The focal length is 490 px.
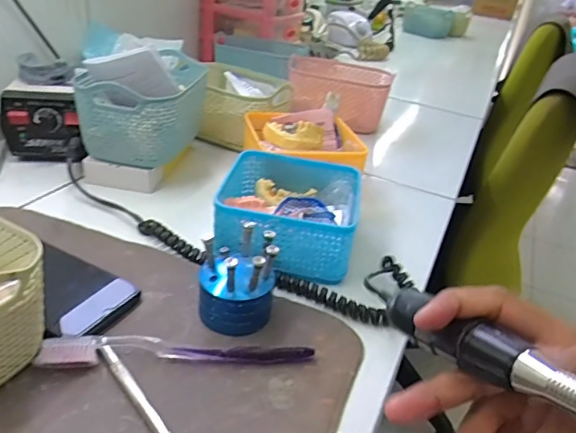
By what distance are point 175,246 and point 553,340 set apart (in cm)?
32.6

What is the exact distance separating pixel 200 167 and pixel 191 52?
1.498 ft

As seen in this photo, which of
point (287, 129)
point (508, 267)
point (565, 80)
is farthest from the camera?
point (508, 267)

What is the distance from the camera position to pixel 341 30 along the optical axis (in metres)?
1.376

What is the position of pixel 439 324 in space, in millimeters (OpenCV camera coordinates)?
(73, 53, 241)

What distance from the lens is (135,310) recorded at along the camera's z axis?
0.395 metres

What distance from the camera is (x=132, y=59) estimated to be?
0.535m

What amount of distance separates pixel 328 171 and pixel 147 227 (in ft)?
0.646

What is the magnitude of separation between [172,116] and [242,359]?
11.08 inches

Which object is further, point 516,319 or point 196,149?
point 196,149

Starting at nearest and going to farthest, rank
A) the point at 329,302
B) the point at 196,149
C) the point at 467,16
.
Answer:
the point at 329,302
the point at 196,149
the point at 467,16

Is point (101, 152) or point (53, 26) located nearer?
point (101, 152)

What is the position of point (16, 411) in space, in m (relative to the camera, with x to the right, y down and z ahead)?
(-0.167, 0.120, 0.304)

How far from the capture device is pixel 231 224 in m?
0.436

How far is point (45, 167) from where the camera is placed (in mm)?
591

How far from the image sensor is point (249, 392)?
1.114 ft

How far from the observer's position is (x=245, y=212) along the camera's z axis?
1.412ft

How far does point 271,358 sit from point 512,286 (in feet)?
3.477

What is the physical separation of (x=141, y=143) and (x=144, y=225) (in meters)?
0.101

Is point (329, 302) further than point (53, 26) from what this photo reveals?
No

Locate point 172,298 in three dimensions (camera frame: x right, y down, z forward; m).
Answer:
(-0.096, 0.067, 0.408)

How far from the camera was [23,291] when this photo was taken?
0.970ft

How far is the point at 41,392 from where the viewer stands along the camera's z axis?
1.039ft
